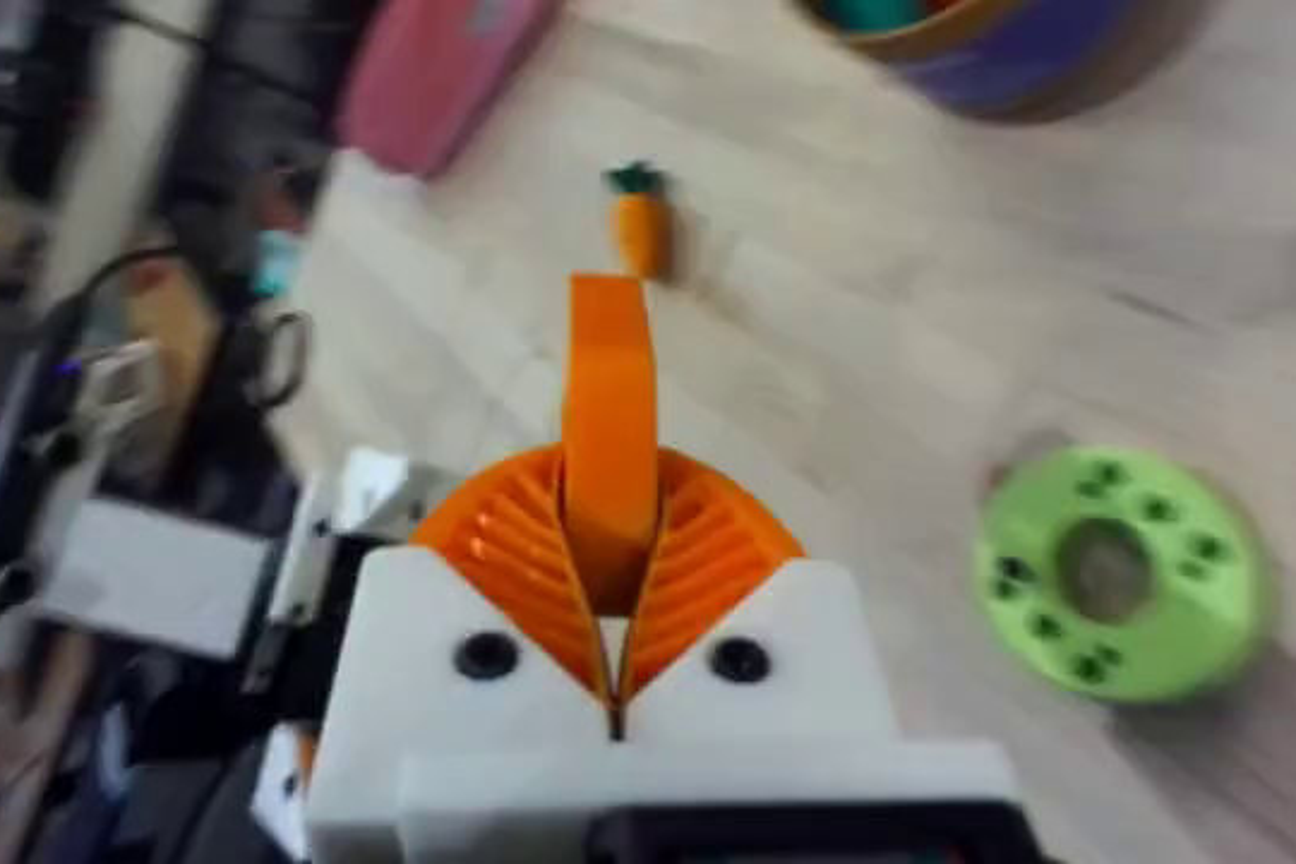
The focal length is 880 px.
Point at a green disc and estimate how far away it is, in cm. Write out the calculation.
Location: (1100, 502)
Opposite edges: (1122, 450), (1122, 702)
Span in the image = 702 - 450 = 252 px
Physical span ~ 8.6 cm
Depth = focal length * physical span / span in the image = 880 * 8.6 / 252 = 30.0 cm
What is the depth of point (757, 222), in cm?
48.8
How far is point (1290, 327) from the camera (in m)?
0.301
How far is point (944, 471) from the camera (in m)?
0.379
